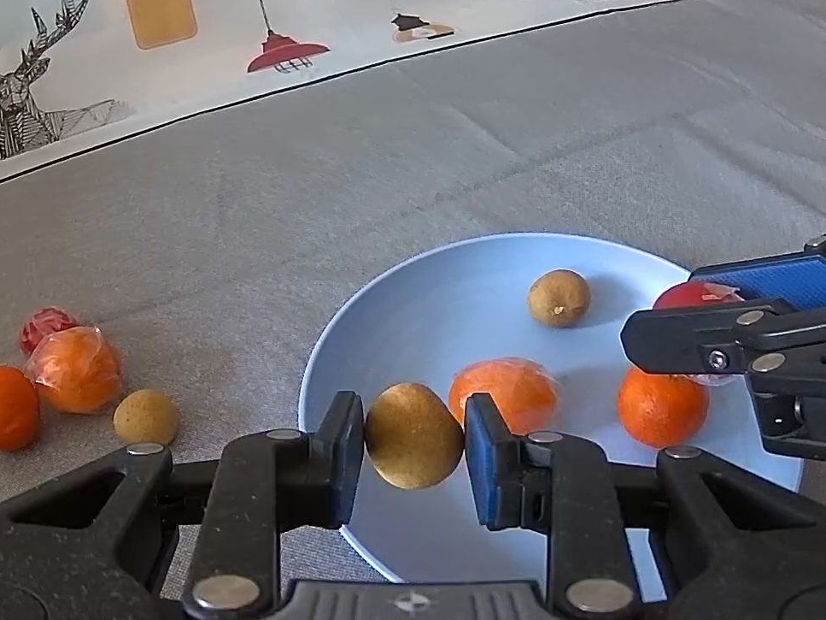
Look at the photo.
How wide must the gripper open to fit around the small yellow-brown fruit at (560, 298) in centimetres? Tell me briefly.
About 2.9 centimeters across.

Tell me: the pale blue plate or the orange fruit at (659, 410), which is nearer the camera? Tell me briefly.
The orange fruit, by the look of it.

